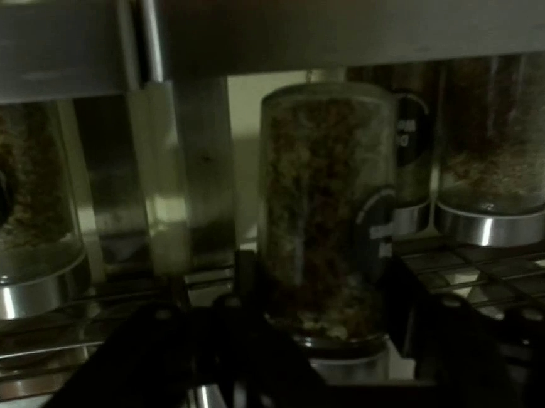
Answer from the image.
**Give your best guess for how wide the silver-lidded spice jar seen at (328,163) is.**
The real-world width of the silver-lidded spice jar seen at (328,163) is close to 0.041 meters.

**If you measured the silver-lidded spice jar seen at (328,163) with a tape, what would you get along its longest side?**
Tip to tip, the silver-lidded spice jar seen at (328,163) measures about 0.082 meters.

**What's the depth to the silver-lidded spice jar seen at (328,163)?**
The camera is separated from the silver-lidded spice jar seen at (328,163) by 0.139 meters.

